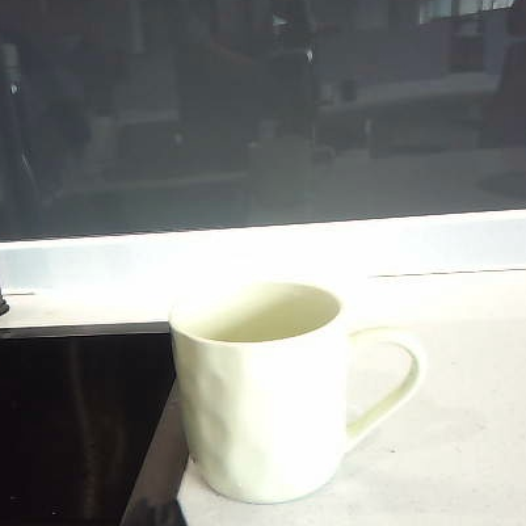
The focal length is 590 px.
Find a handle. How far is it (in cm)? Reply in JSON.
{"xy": [386, 407], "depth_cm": 30.7}
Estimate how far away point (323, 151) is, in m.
0.591
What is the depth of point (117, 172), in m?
0.618
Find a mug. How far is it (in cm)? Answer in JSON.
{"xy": [264, 350], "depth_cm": 26.6}
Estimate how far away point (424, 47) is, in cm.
55.2
